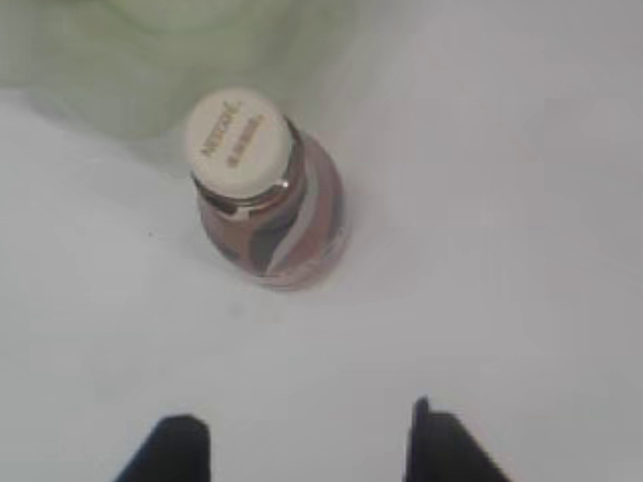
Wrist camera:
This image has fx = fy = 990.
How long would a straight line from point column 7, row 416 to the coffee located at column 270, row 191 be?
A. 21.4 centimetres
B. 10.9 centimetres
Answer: A.
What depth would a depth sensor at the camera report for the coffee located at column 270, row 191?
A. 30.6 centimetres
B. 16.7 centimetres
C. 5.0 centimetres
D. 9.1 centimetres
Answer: A.
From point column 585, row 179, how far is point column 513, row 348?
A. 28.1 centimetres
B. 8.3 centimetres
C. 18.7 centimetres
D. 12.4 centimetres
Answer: B.
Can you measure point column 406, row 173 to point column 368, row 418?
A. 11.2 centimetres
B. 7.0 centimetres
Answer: A.
